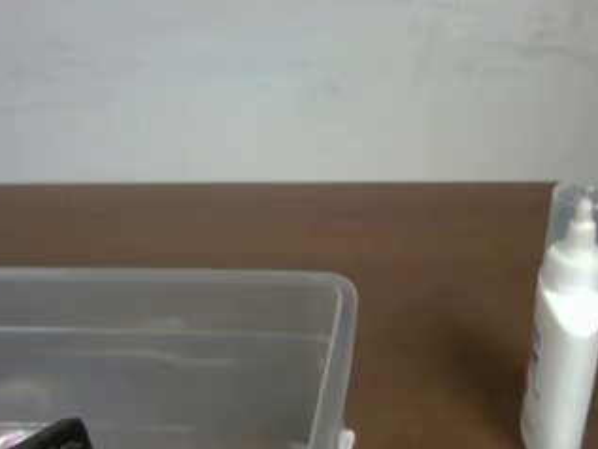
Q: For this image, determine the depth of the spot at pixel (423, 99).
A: That's 58.3 centimeters.
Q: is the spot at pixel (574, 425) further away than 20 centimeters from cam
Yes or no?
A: yes
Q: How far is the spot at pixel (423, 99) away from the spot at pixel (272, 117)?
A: It comes to 15.1 centimeters.
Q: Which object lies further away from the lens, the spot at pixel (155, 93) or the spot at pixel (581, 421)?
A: The spot at pixel (155, 93).
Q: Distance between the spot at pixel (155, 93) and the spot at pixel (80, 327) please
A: Roughly 36.0 centimeters.
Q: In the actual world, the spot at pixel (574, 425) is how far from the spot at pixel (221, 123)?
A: They're about 46.0 centimeters apart.
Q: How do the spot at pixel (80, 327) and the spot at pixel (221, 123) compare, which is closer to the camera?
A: The spot at pixel (80, 327), I think.
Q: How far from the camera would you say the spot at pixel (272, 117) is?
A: Somewhere near 62.1 centimeters.
